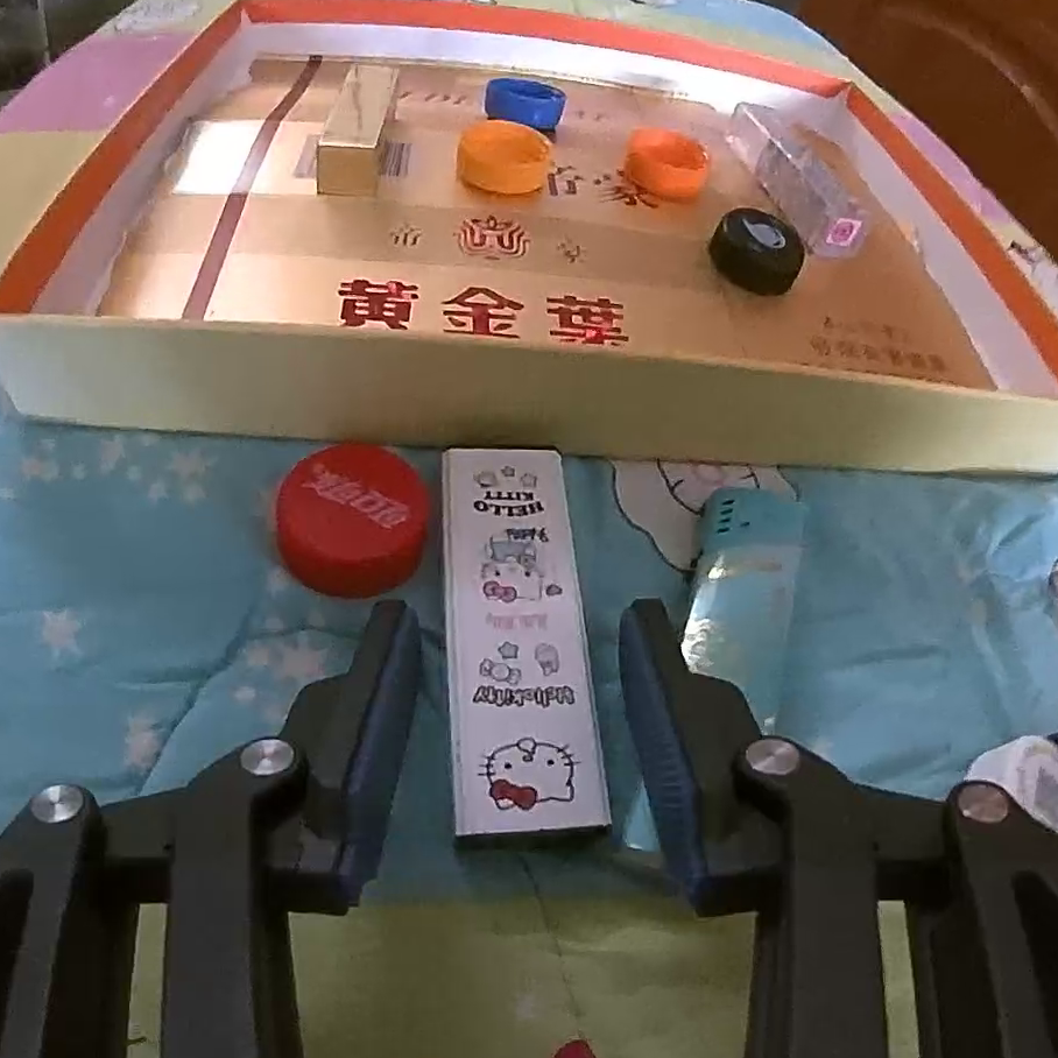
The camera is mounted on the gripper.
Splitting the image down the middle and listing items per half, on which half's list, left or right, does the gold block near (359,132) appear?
Left

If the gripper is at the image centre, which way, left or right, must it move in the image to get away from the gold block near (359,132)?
Right

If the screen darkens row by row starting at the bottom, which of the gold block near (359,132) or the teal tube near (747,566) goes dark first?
The teal tube

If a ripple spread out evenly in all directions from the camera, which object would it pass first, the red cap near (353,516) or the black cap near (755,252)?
The red cap

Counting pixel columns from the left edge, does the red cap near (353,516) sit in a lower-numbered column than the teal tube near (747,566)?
Yes

